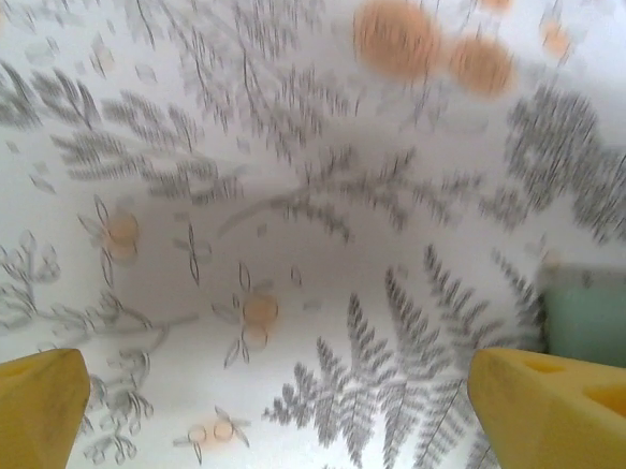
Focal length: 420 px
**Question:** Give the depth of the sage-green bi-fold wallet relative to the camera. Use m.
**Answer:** Approx. 0.166 metres.

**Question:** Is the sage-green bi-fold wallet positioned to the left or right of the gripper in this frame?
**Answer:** Right.

